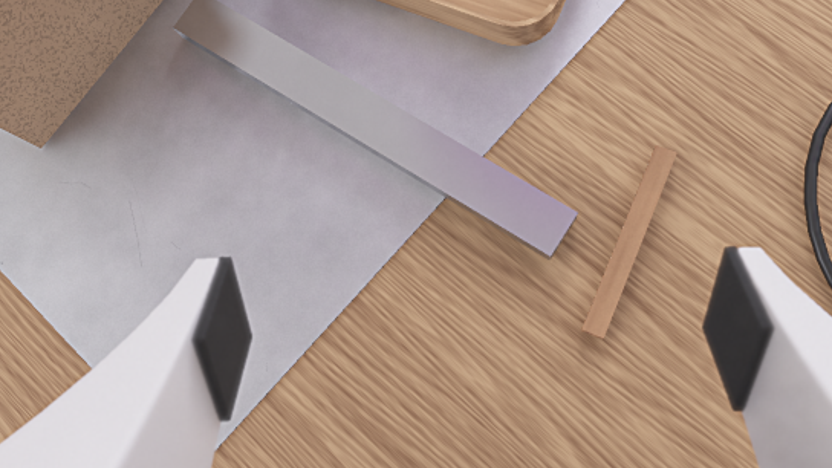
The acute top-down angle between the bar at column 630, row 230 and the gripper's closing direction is 65 deg.
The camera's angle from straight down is 15 deg.
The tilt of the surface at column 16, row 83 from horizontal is 90 deg.
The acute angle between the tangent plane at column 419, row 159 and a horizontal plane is 0 deg.
